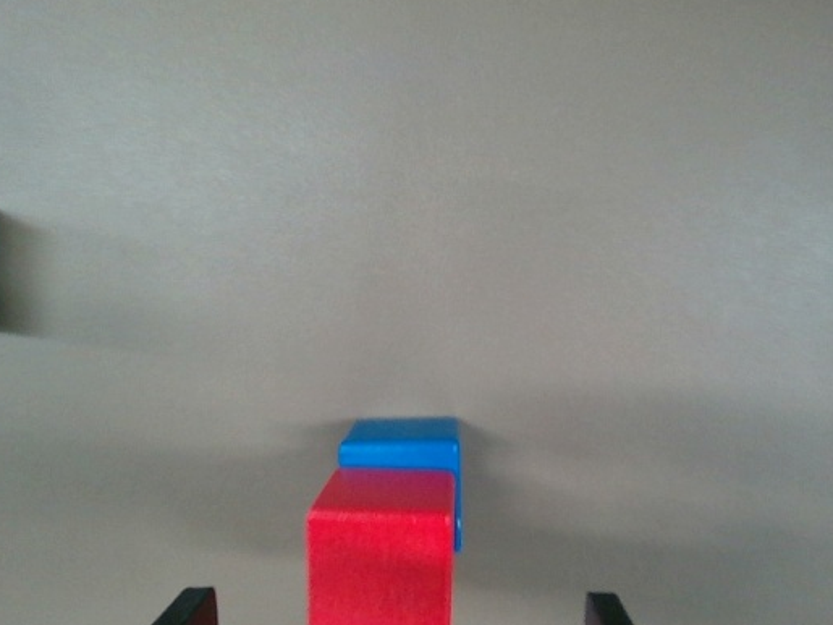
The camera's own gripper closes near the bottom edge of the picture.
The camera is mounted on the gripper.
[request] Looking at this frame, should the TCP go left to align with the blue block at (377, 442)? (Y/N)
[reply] Y
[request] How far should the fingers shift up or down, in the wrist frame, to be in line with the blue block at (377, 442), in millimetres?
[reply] A correction of 23 millimeters up.
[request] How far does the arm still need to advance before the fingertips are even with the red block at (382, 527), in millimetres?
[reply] Around 42 millimeters forward.
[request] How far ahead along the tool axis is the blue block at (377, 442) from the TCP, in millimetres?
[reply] 99 millimeters.
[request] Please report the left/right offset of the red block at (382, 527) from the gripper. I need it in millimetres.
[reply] Around 11 millimeters to the left.
